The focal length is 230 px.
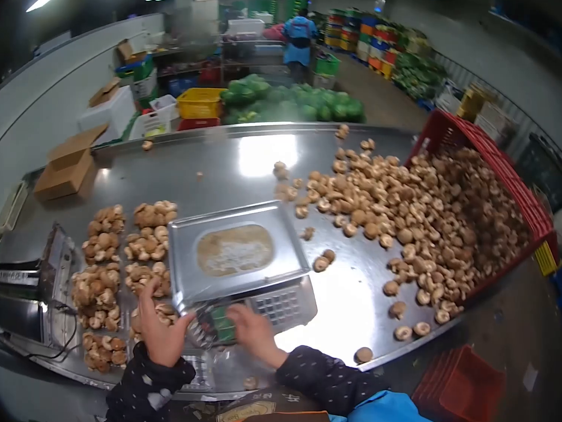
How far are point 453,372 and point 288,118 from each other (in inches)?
93.60

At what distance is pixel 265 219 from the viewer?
0.640 meters

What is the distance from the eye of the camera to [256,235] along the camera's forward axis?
61.9cm

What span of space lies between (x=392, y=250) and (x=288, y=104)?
1.919 meters

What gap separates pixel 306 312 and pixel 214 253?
282 mm

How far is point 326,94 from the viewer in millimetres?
2047

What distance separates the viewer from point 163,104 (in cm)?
244.3

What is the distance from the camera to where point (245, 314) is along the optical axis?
37.8 cm

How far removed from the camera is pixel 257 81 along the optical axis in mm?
2226

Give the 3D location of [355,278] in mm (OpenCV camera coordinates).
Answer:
(227, 209, 661)

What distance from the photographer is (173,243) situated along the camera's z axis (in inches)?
21.70

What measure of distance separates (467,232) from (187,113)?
2.896m

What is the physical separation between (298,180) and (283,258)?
1.304ft

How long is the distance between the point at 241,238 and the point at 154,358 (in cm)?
40.3

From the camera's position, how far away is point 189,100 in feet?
8.177

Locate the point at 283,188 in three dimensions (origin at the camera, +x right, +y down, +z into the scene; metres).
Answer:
(0.008, -0.081, 0.841)

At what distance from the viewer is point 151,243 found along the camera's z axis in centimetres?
64.1

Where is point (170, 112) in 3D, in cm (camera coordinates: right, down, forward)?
(-135.7, -118.8, 238.7)
